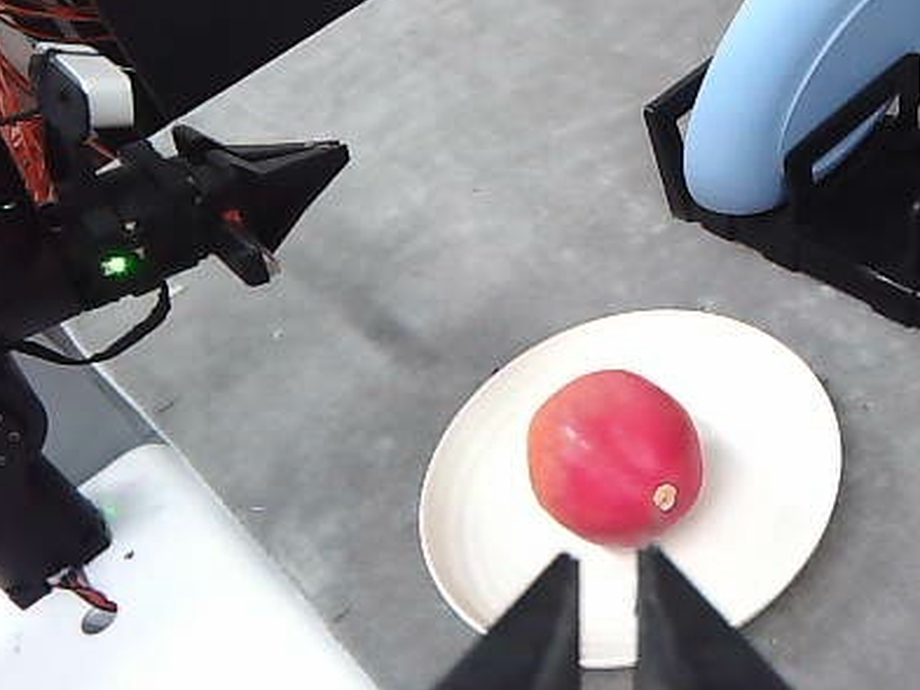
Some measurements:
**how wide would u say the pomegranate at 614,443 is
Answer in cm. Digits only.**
7.2

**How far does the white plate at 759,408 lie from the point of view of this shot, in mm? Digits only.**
514

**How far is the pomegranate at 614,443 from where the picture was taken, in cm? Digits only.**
44.7

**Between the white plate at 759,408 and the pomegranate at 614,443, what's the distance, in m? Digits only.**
0.098

